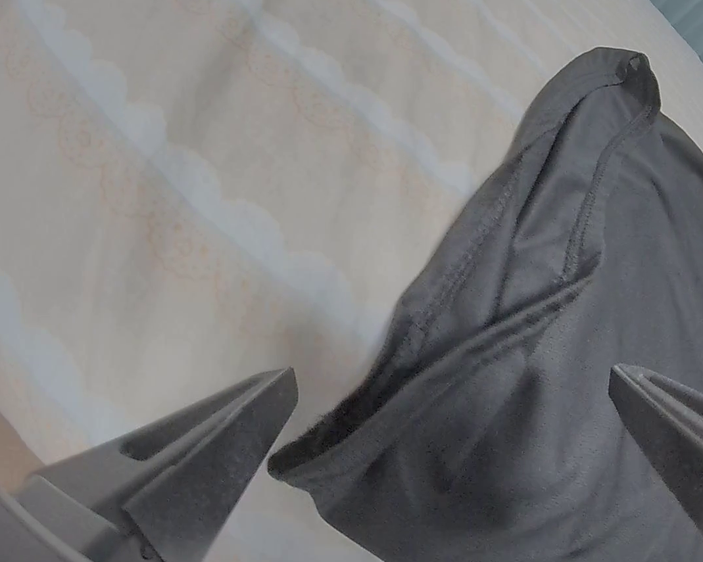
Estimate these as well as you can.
range to the surface at (390, 83): 14.6cm
camera depth of the surface at (632, 43): 29.1cm
distance from camera to the surface at (413, 21): 16.0cm
estimated depth of the surface at (290, 110): 12.8cm
larger camera distance the surface at (435, 363) or the surface at (477, 196): the surface at (477, 196)
estimated 3D distance, the surface at (632, 43) to the surface at (477, 196): 46.8cm
